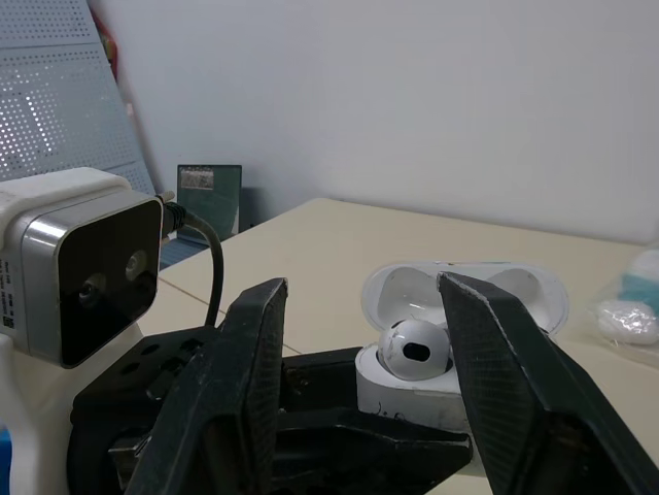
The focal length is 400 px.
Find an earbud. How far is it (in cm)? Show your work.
Position in the image: (413, 350)
Endpoints: (413, 320), (413, 380)
Span in pixels = 380 - 320 = 60 px
True span ≈ 1.5 cm
Distance from the camera = focal length · true span / span in pixels = 400 · 1.5 / 60 = 10.0 cm
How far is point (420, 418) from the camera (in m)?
0.096
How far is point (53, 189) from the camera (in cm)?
10.1
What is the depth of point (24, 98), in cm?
105.6
